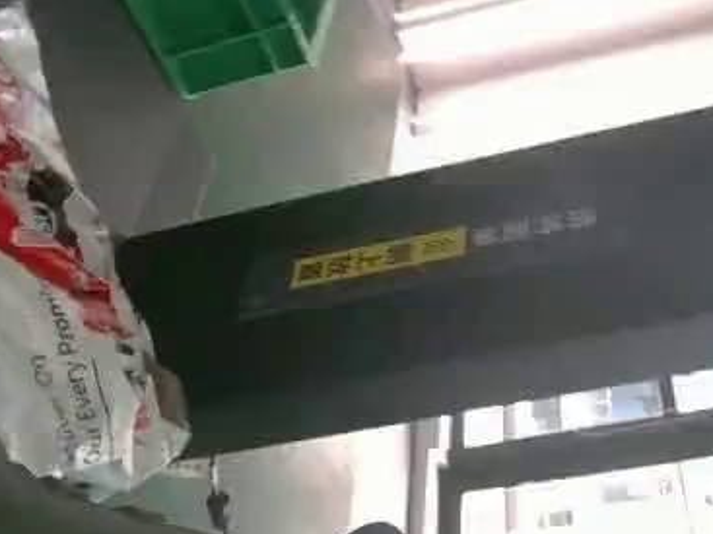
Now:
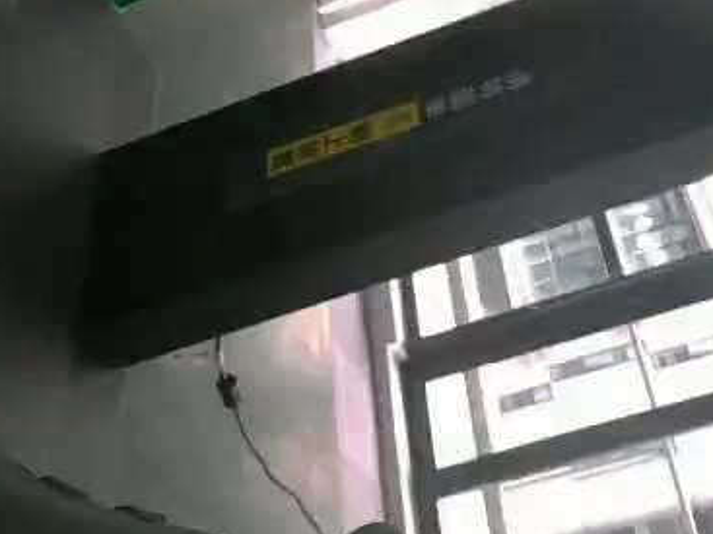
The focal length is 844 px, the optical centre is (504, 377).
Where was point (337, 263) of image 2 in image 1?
[348, 393]
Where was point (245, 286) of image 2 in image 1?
[242, 405]
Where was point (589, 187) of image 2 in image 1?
[637, 348]
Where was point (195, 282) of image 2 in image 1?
[189, 393]
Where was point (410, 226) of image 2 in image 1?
[434, 364]
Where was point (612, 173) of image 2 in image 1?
[670, 337]
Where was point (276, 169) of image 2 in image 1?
[301, 281]
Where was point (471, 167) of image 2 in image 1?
[511, 309]
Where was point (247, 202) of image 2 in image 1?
[263, 313]
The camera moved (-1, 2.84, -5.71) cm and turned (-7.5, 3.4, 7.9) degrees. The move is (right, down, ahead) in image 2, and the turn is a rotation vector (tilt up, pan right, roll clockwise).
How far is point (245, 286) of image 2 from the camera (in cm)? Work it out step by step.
In image 1: (242, 405)
Lens distortion: small
Without the rotation = (242, 405) rotated by (7.5, -3.4, -7.9) degrees = (185, 334)
Disparity in x = 185 - 245 = -60 px
Pixels from centre = 185 - 504 = -319 px
Depth = (focal length * move right - pixels from centre * move ahead) / disparity = (844 * (-1) - (-319) * (-5.71)) / (-60) = (-844 - 1821.49) / (-60) = -2665.49 / (-60) = 44.4 cm
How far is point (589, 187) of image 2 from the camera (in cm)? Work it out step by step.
In image 1: (637, 348)
Lens distortion: small
Without the rotation = (637, 348) rotated by (7.5, -3.4, -7.9) degrees = (575, 222)
Disparity in y = 222 - 187 = 35 px
Pixels from centre = 222 - 377 = -155 px
Depth = (focal length * move down - pixels from centre * move ahead) / disparity = (844 * 2.84 - (-155) * (-5.71)) / 35 = (2396.96 - 885.05) / 35 = 1511.91 / 35 = 43.2 cm
